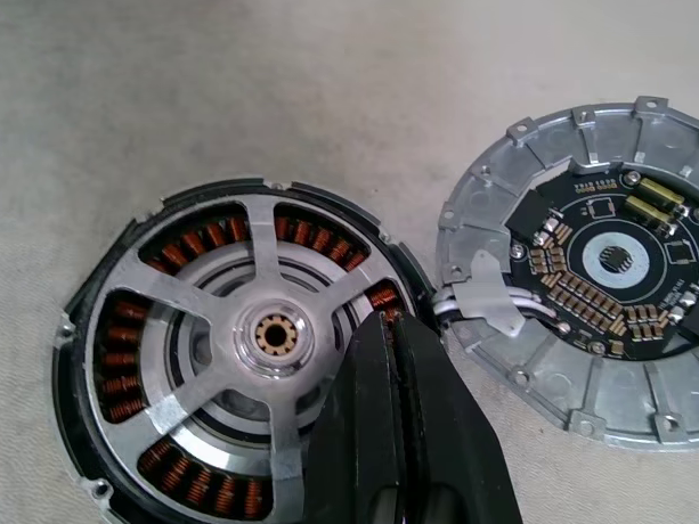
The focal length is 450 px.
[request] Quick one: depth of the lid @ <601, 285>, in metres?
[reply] Roughly 0.115 metres
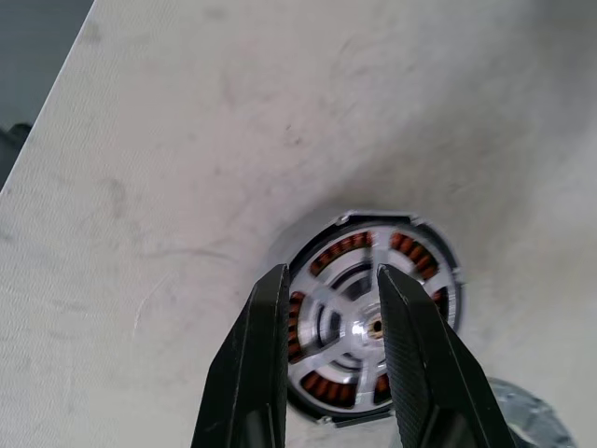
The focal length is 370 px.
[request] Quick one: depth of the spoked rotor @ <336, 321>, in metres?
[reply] Roughly 0.127 metres
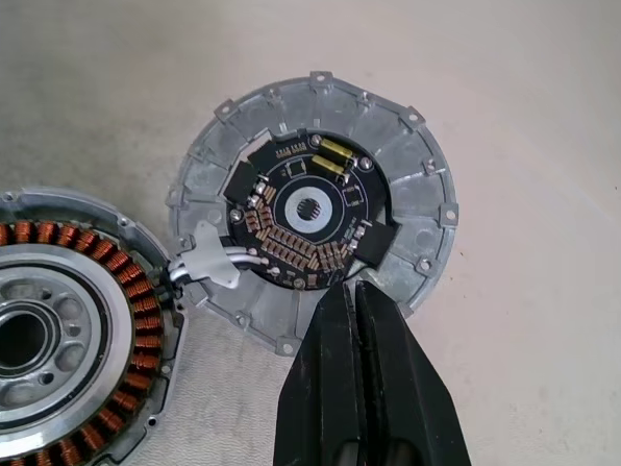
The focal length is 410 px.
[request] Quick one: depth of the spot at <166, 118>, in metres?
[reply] Roughly 0.188 metres
